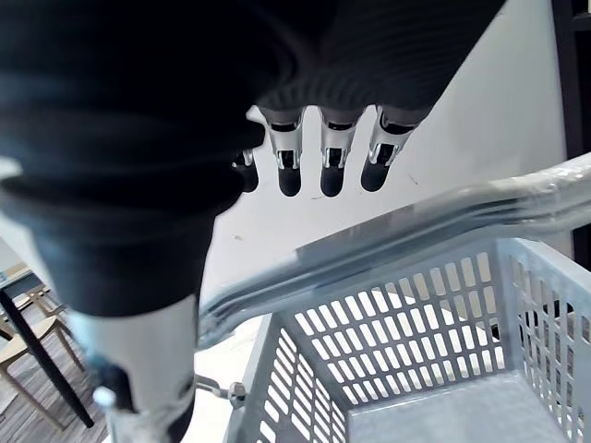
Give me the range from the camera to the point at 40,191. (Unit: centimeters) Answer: It's 5.9 cm away.
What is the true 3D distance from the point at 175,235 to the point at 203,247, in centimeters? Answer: About 0.9 cm.
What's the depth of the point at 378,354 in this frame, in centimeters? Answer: Around 35.5 cm.
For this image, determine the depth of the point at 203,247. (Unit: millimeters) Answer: That's 77 mm.
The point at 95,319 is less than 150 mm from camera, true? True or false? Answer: True
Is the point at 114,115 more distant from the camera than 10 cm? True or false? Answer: False
